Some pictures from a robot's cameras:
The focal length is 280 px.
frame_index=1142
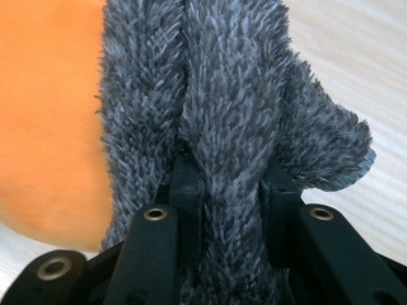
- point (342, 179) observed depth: 10 cm
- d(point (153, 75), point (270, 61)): 4 cm
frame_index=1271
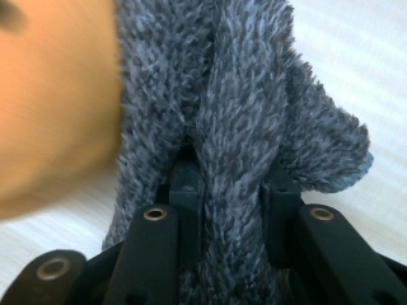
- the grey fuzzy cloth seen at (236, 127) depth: 8 cm
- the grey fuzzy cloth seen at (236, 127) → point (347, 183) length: 5 cm
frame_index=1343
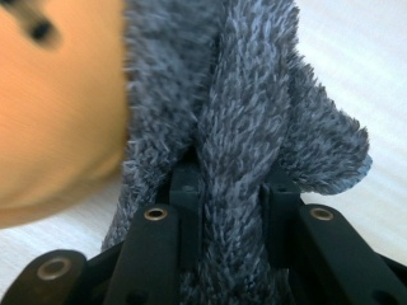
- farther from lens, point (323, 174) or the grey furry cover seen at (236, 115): point (323, 174)
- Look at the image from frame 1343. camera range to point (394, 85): 16 cm
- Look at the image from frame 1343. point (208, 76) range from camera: 8 cm
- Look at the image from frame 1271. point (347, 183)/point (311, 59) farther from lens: point (311, 59)
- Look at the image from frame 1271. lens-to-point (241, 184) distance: 8 cm
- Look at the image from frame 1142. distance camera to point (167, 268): 5 cm
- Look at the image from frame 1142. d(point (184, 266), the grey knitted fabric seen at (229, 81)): 5 cm
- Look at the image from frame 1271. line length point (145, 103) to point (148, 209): 3 cm
